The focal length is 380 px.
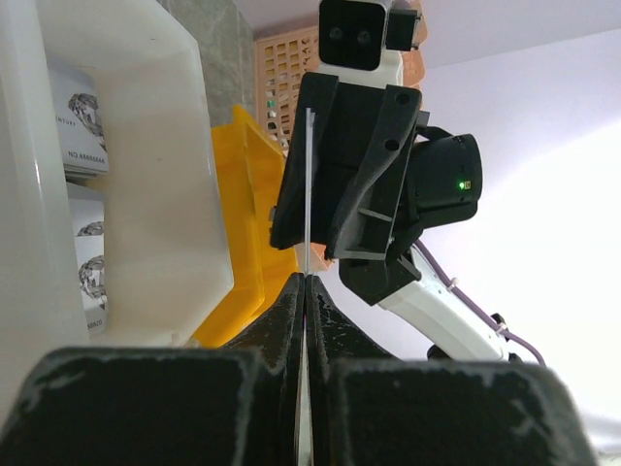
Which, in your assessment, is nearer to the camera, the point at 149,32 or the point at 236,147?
the point at 149,32

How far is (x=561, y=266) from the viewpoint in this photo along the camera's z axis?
0.851 meters

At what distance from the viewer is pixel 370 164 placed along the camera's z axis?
202mm

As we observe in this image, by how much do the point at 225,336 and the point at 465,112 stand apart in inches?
31.83

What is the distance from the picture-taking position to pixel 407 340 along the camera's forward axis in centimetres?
92.2

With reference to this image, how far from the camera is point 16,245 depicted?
3.86 inches

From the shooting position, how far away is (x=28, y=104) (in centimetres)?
9.9

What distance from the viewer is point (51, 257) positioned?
9.9cm

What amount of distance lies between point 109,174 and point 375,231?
155mm

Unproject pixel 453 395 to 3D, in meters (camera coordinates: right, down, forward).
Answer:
(0.012, 0.013, 0.031)

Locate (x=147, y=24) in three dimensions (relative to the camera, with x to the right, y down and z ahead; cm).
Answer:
(-7.5, -9.8, 17.5)

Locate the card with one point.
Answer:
(310, 184)

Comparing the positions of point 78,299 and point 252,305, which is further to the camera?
point 252,305

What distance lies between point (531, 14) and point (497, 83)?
0.164 meters

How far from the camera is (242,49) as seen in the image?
563mm

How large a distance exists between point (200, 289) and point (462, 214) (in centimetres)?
20.1

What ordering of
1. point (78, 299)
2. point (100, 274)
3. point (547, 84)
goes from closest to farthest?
point (78, 299) → point (100, 274) → point (547, 84)

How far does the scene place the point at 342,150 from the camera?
22.3 cm
